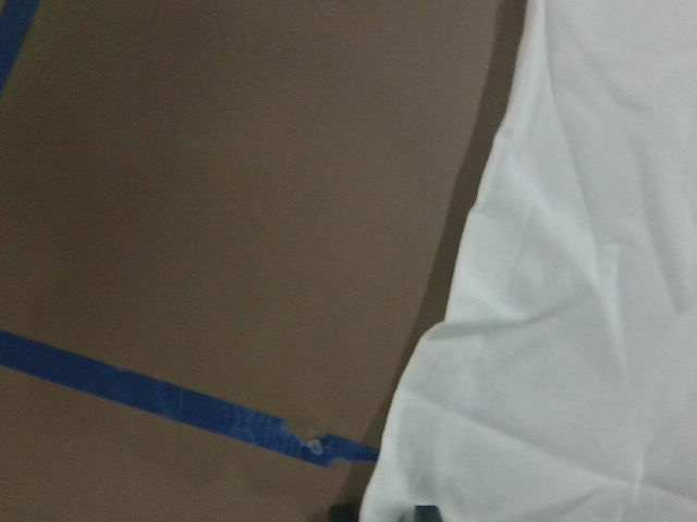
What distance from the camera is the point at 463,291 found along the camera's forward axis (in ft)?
0.54

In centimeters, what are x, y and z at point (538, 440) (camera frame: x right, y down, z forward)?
(6.0, 5.6, 16.1)

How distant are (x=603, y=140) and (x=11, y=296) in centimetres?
19.7

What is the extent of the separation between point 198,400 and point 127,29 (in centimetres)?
12.2

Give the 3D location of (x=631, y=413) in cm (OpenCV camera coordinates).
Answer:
(9.2, 4.9, 16.4)

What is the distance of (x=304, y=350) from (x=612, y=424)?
10.2 centimetres

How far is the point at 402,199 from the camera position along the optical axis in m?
0.17

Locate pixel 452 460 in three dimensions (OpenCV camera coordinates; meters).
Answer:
(0.032, 0.061, 0.158)

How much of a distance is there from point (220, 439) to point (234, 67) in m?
0.12

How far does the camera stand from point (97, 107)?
16.2 cm

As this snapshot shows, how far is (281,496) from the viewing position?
0.509 ft

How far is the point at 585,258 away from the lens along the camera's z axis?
0.17 metres

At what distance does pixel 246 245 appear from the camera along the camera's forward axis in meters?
0.16

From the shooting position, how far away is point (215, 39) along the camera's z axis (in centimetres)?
16.6

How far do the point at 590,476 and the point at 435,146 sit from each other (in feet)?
0.39

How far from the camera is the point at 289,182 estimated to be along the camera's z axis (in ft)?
0.54

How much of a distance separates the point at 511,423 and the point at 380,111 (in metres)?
0.11

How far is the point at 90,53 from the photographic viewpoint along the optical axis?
163 mm
